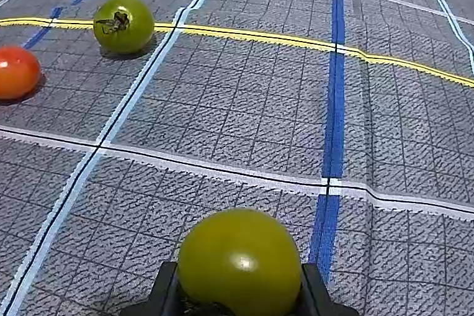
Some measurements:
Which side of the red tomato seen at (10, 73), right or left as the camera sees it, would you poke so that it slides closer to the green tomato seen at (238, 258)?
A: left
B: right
A

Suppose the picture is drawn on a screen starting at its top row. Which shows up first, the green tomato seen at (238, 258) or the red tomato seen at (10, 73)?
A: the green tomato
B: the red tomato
B

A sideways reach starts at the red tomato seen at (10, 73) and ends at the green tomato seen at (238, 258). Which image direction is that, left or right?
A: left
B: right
B

